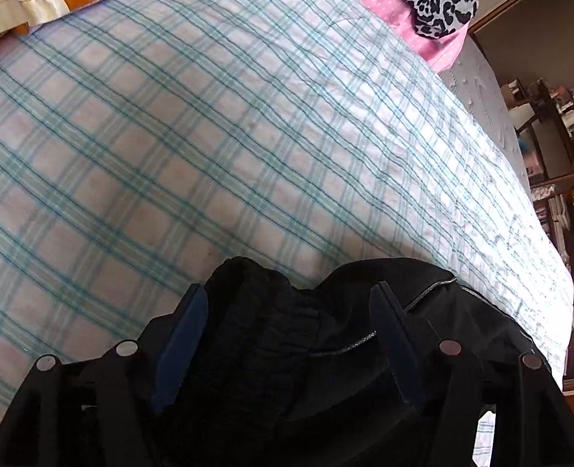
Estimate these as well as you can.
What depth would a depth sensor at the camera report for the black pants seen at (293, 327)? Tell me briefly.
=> Estimated at 15.4 cm.
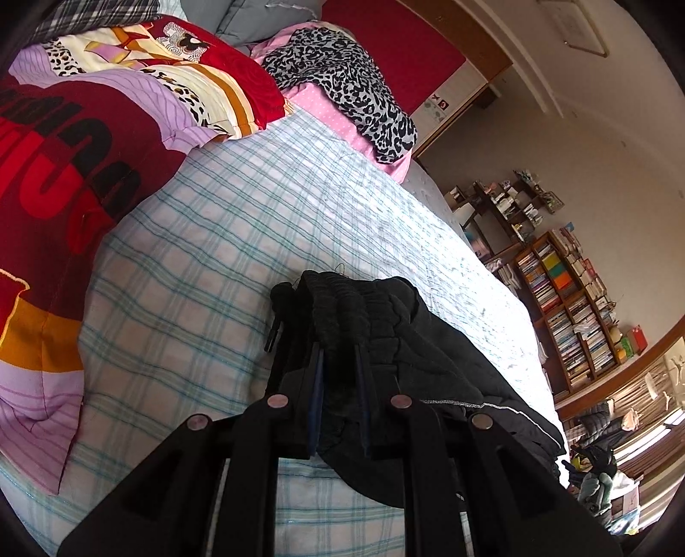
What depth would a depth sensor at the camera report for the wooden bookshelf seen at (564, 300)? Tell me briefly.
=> Estimated at 180.7 cm.
